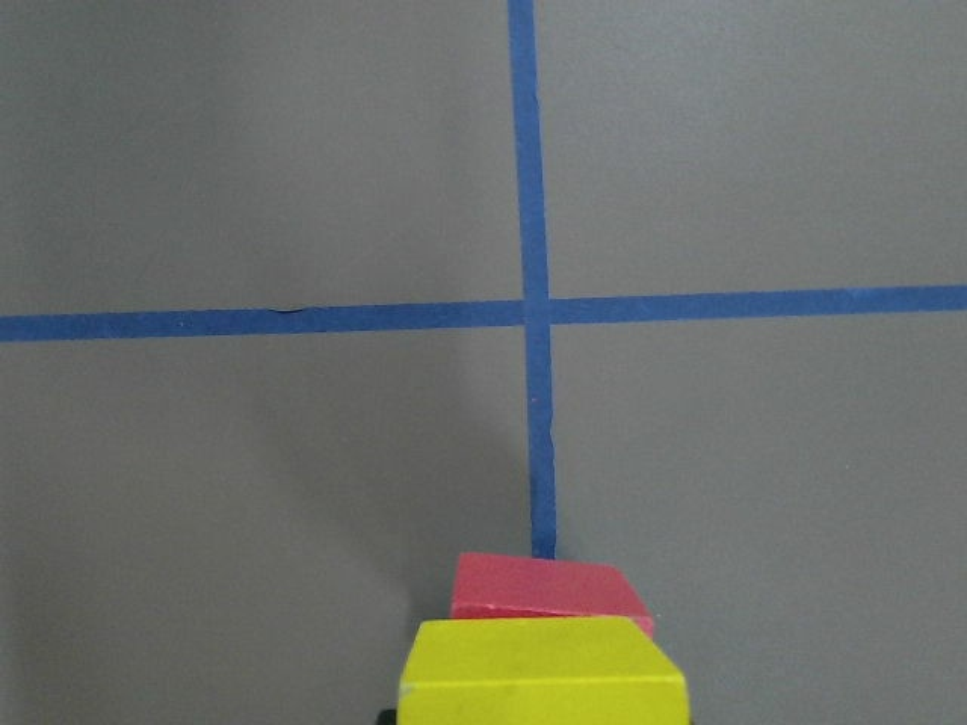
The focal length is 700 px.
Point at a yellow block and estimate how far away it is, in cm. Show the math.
Pixel: (562, 671)
Opposite edges: (404, 670), (679, 670)
Size in the image = 679 - 404 = 275 px
Actual size ≈ 5.7 cm
Distance = focal length × actual size / size in the image = 700 × 5.7 / 275 = 14.5 cm
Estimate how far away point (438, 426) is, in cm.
27.1
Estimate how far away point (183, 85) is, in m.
0.27
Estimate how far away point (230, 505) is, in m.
0.27
